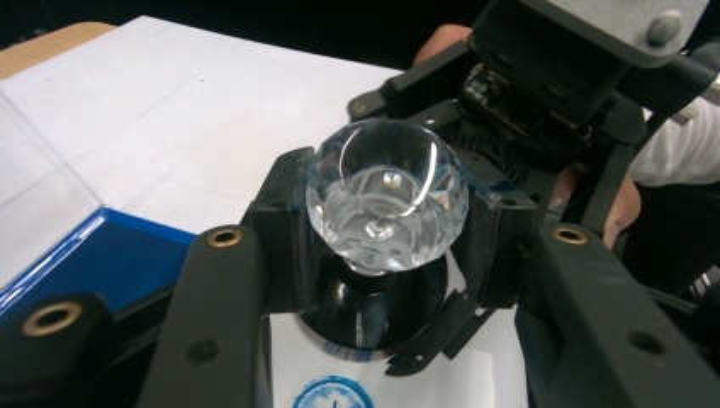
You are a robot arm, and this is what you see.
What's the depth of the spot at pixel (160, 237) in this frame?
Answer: 22.8 cm
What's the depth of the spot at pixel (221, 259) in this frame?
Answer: 6.8 cm
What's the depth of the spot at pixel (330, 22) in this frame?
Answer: 78.1 cm
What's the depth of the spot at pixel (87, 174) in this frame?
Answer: 28.0 cm
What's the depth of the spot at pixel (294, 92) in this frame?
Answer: 40.4 cm
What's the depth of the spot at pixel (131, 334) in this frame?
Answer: 6.4 cm
